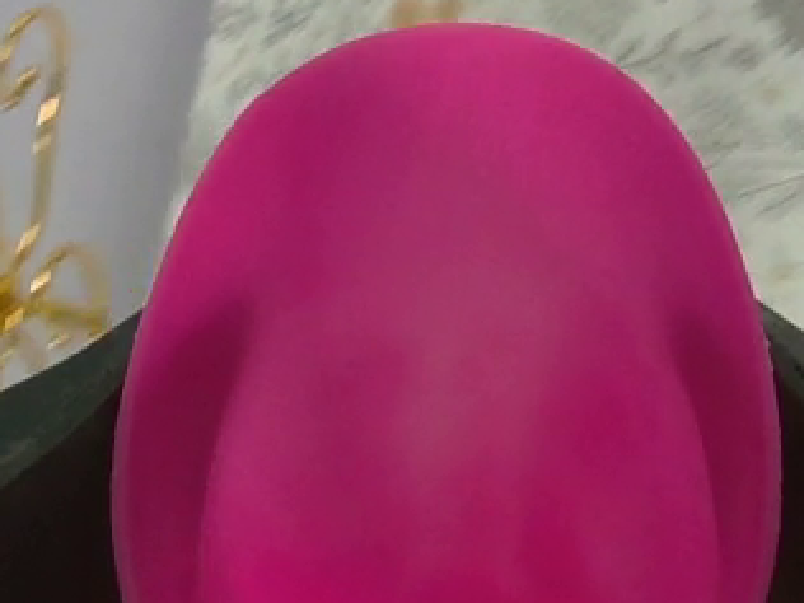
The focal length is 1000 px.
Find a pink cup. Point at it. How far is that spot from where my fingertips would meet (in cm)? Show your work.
Where the fingertips would meet: pixel (462, 306), depth ≈ 14.9 cm
Pink cup: pixel (449, 443), depth ≈ 10.6 cm
Forward = object depth - fingertip depth = 10.6 - 14.9 = -4.3 cm
Right of the fingertips ≈ -0.1 cm
Down from the fingertips ≈ 0.9 cm
Distance = √(forward² + right² + down²) = √((-4.3)² + (-0.1)² + 0.9²) = 4.4 cm
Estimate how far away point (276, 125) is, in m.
0.12
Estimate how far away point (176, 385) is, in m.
0.11
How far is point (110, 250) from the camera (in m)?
0.92
